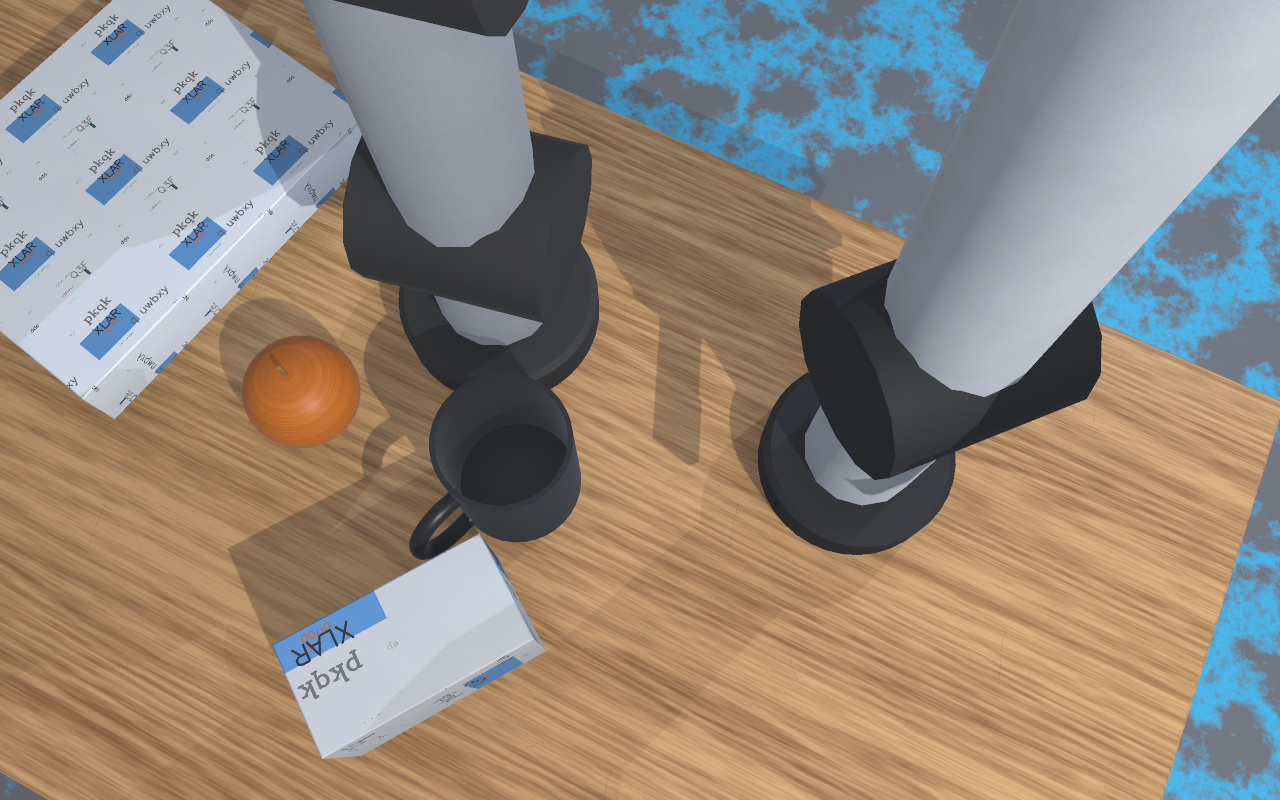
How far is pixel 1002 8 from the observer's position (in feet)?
4.975

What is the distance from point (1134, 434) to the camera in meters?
0.632

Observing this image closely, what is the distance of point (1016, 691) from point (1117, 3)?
0.460 meters

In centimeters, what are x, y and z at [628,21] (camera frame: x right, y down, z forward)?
(-1.7, -56.5, 150.4)

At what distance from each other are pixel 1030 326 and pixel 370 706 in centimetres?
35.9

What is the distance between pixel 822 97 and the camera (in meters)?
1.464

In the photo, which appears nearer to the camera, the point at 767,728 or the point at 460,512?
the point at 767,728

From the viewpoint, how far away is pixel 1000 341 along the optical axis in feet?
1.151

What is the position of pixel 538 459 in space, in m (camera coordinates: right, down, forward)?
(-0.062, 0.037, 0.620)

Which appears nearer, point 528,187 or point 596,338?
point 528,187

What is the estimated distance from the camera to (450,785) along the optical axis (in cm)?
56.4

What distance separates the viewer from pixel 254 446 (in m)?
0.625

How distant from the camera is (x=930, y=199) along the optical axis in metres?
0.340

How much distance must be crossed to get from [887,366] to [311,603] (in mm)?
380

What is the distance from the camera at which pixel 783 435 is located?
0.594 m

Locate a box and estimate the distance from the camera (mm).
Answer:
[407,650], 511 mm

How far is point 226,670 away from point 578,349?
0.277m

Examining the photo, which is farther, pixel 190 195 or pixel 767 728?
pixel 190 195
